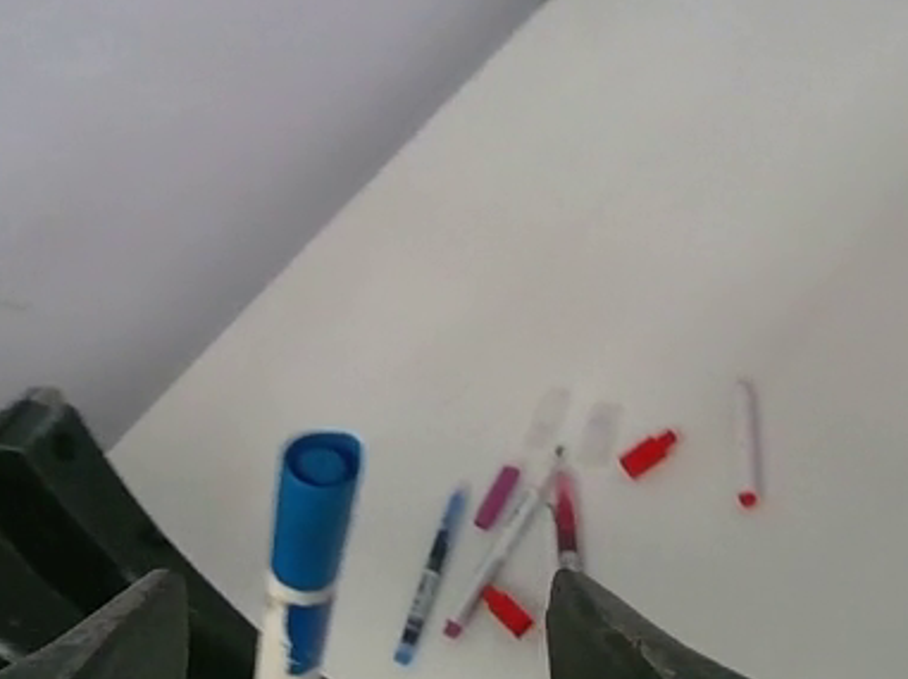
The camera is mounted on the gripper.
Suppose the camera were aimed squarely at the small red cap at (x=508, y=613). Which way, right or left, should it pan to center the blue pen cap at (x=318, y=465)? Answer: left
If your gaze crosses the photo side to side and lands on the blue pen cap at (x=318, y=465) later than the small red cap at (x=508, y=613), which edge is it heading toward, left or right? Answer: left
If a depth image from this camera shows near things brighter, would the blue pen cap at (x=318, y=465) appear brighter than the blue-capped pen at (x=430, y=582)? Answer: yes
